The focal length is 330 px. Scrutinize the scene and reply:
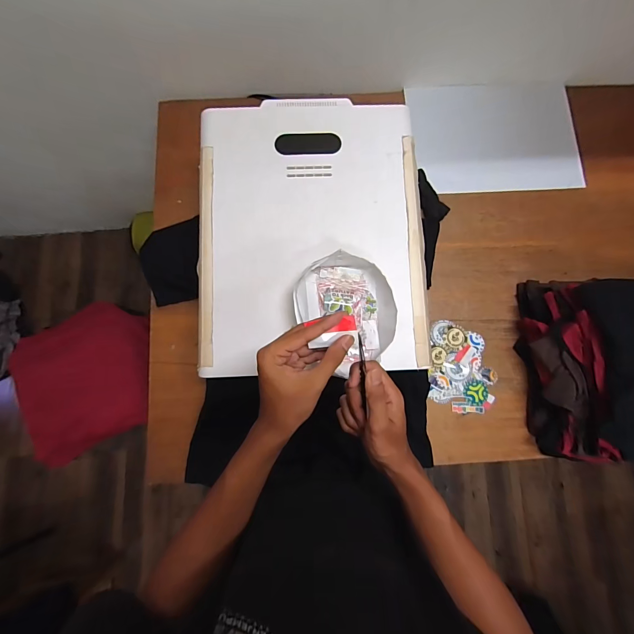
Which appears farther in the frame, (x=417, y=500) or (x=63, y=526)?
(x=63, y=526)

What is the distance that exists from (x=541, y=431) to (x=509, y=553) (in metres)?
1.11

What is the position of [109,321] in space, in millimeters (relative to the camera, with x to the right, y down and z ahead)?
(-636, 12, 999)

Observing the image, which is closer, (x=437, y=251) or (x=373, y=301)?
(x=373, y=301)

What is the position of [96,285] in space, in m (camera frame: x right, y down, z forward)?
(-1.073, -0.152, 1.590)

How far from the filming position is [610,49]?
0.84m

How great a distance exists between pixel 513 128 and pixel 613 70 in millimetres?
293

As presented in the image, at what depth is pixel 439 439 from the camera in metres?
0.70

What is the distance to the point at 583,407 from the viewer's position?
606 millimetres

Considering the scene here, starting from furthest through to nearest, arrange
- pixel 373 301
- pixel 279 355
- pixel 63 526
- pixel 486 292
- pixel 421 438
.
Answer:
pixel 63 526, pixel 486 292, pixel 421 438, pixel 373 301, pixel 279 355

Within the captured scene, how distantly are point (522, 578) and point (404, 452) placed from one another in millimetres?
1561

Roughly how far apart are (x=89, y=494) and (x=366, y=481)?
4.675ft

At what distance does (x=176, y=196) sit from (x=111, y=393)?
2.087 feet

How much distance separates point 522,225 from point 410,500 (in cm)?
69.5

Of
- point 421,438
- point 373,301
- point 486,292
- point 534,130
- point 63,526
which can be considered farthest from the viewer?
point 63,526

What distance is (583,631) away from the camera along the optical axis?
1301 mm

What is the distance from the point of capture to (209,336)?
21.99 inches

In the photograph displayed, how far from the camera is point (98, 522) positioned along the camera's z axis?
4.411 ft

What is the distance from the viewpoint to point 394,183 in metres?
0.60

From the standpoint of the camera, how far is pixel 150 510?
137.5 cm

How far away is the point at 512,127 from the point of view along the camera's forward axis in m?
0.88

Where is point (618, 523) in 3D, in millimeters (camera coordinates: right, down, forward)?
(1316, 899, 1425)
